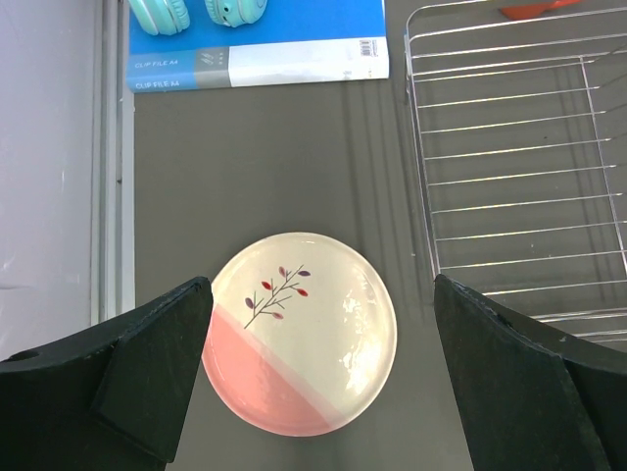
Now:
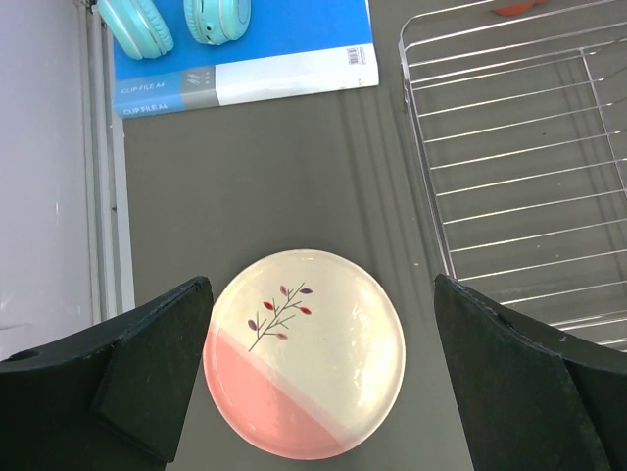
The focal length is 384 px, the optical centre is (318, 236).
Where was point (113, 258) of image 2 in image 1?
[115, 230]
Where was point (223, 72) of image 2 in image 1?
[237, 54]
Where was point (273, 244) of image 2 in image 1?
[275, 226]
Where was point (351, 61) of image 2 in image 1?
[363, 52]
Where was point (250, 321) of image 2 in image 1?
[247, 299]
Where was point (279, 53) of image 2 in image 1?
[293, 39]
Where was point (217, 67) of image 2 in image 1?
[232, 48]
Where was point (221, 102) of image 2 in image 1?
[233, 83]
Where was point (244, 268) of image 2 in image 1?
[245, 247]
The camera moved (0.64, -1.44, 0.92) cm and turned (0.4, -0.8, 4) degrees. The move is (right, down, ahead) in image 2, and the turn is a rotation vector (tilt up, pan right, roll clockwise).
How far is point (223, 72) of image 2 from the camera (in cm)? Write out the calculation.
Match in image 1: (237, 54)
Lens distortion: small
Corrected for the turn = (237, 54) rotated by (-0.4, 0.8, -4) degrees = (231, 64)
Shift in x = 231 - 223 = 8 px, too small to triangulate
Depth: about 44.8 cm
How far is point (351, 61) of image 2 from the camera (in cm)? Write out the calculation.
Match in image 1: (363, 52)
Lens distortion: small
Corrected for the turn = (363, 52) rotated by (-0.4, 0.8, -4) degrees = (355, 52)
Shift in y = 52 - 61 = -9 px, too small to triangulate
Depth: about 44.0 cm
